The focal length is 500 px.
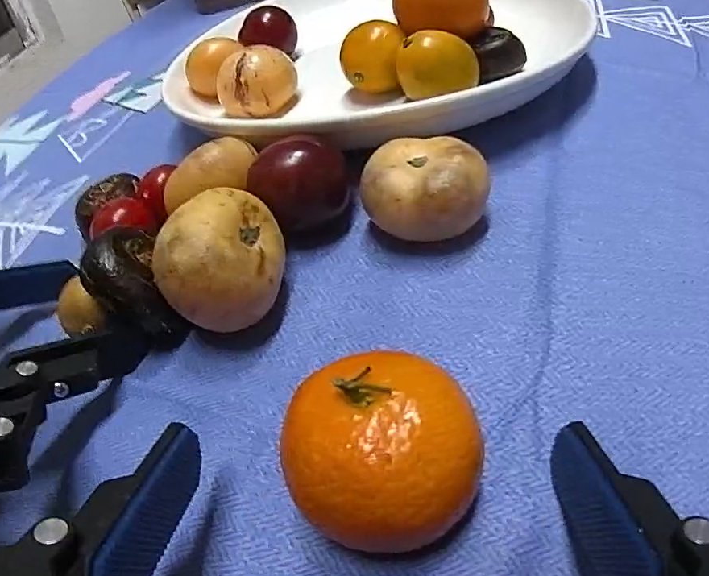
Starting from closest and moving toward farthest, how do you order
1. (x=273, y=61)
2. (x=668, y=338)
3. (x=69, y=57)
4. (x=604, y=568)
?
(x=604, y=568)
(x=668, y=338)
(x=273, y=61)
(x=69, y=57)

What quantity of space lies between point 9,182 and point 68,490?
0.318m

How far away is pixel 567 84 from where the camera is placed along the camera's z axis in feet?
0.770

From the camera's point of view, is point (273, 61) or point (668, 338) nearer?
point (668, 338)

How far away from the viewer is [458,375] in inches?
5.37

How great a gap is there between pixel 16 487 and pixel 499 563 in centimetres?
12.9

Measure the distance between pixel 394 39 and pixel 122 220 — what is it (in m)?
0.152

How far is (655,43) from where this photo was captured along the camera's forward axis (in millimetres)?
257

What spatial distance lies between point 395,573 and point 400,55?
0.662 ft

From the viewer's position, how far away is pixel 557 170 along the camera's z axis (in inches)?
7.41

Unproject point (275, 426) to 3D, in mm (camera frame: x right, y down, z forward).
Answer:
(-23, 40, 139)

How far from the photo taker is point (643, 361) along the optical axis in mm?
124

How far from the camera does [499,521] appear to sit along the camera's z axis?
105 millimetres

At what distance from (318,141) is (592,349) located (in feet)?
0.392

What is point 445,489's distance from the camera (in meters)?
0.090

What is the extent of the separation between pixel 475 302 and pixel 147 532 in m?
0.115

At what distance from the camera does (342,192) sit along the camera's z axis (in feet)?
0.583

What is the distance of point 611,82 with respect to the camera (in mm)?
230

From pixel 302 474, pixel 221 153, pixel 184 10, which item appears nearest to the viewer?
pixel 302 474

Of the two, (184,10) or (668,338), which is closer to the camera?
(668,338)

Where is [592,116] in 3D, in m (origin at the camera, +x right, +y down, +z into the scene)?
(0.115, -0.084, 0.210)

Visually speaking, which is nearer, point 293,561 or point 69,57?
point 293,561

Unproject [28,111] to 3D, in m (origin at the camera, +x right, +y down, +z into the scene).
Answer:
(-0.368, -0.199, 0.443)
